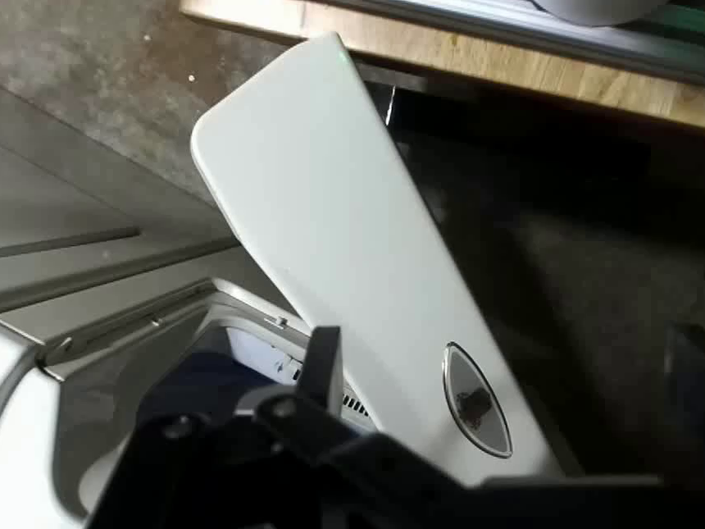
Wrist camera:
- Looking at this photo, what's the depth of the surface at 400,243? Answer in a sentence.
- It's roughly 0.405 m from the lens.
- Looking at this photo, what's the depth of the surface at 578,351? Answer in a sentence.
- It's roughly 1.260 m from the lens.
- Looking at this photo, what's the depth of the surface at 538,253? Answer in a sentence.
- It's roughly 1.244 m from the lens.
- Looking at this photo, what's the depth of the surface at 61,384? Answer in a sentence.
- It's roughly 0.500 m from the lens.
